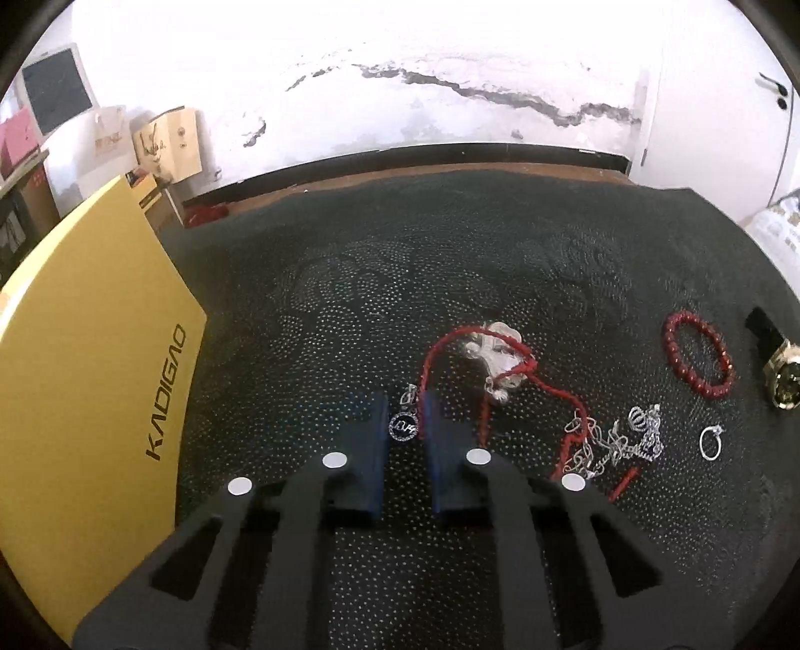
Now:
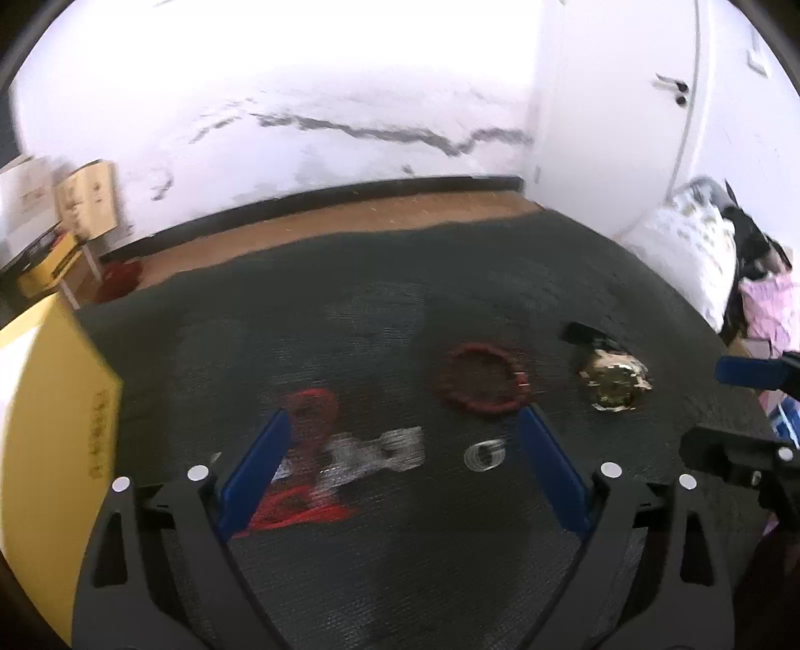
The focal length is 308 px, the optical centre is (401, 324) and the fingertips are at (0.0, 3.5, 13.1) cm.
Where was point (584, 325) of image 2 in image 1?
[763, 313]
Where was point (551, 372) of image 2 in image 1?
[738, 358]
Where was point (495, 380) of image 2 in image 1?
[707, 358]
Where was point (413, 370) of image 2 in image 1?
[640, 332]
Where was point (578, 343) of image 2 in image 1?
[754, 331]
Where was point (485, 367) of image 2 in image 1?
[697, 342]
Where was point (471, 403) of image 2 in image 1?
[698, 380]
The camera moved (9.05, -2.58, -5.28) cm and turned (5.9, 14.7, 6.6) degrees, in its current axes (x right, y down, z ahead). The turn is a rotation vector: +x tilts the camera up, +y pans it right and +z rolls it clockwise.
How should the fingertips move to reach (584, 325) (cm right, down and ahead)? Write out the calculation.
Match in image 1: (763, 313)
Lens distortion: too large to triangulate
Estimated depth ~ 22.7 cm
Right of the camera ~ 15.5 cm
Down from the camera ~ 0.1 cm
From the fingertips = (right, down, depth) - fingertips = (15.5, 0.1, 22.7) - (0.0, 3.5, 13.1) = (15.5, -3.4, 9.6) cm
Between the fingers? no
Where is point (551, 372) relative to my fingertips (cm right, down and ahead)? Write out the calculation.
Match in image 1: (738, 358)
Lens distortion: too large to triangulate
Estimated depth ~ 22.3 cm
Right of the camera ~ 12.0 cm
Down from the camera ~ 3.8 cm
From the fingertips = (right, down, depth) - fingertips = (12.0, 3.8, 22.3) - (0.0, 3.5, 13.1) = (12.0, 0.3, 9.2) cm
Between the fingers? no
